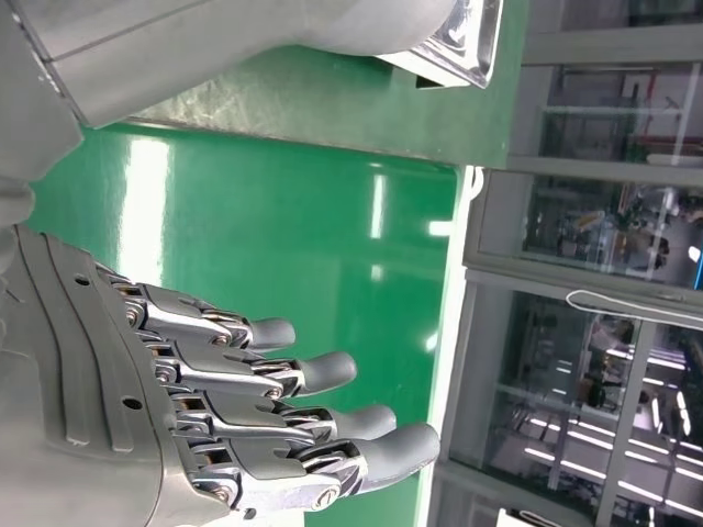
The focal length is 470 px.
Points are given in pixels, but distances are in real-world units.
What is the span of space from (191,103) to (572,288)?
2562 mm

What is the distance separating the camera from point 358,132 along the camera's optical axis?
1.327ft

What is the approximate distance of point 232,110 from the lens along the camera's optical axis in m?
0.283

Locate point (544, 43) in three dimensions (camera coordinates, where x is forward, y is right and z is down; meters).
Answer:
(2.678, 1.074, -1.231)

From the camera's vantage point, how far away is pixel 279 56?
31.0cm

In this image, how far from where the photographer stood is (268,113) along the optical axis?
30.9 centimetres

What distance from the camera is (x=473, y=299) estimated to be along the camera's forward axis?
277.9cm

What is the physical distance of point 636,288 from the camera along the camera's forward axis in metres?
2.399

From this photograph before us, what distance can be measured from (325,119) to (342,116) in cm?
2.3

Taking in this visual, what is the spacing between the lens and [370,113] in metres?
0.416

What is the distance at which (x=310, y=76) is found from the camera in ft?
1.114

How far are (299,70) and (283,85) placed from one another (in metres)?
0.021

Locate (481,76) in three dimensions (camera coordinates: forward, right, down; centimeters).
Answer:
(37.8, 10.2, -14.8)

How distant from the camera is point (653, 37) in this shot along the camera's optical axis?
7.966 feet

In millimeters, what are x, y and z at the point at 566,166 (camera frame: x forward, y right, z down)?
(2588, 1155, -524)
